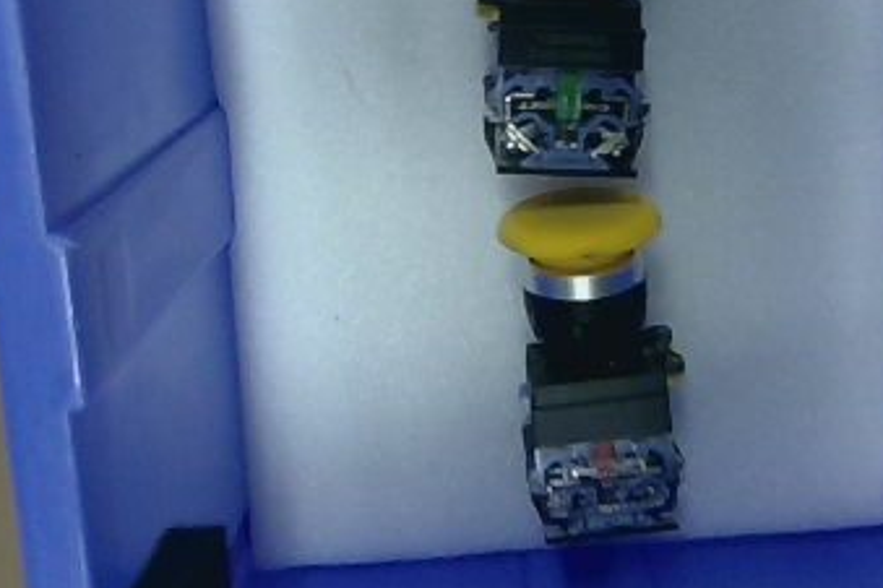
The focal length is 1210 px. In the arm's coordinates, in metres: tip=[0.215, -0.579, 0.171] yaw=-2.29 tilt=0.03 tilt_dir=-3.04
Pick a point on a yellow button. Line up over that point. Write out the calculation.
Yellow button: pixel (571, 230)
Where the gripper would land: (558, 299)
Error right in the image: about 0.003 m
Error up in the image: about 0.016 m
Image right, in the arm's axes = (cos(yaw), sin(yaw)) = (cos(-2.29), sin(-2.29)) = (-0.659, -0.752)
Image up, in the arm's axes = (-sin(yaw), cos(yaw)) = (0.752, -0.659)
Move = error right * image right + error up * image up = 0.003 * (-0.659, -0.752) + 0.016 * (0.752, -0.659) = (0.010, -0.013) m
Goal = tip + move = (0.215, -0.579) + (0.010, -0.013) = (0.225, -0.592) m
Length of the move = sqrt(0.010^2 + (-0.013)^2) = 0.016 m
Lined up to begin with (within 0.02 m)? 0.016 < 0.02, so yes
